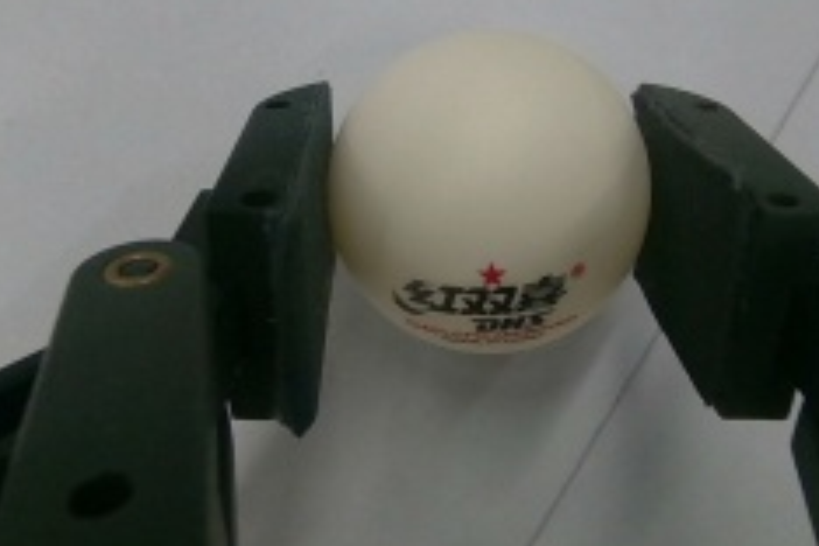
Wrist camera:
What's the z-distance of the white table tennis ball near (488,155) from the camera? About 7.5 centimeters.
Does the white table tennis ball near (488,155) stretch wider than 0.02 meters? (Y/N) Y
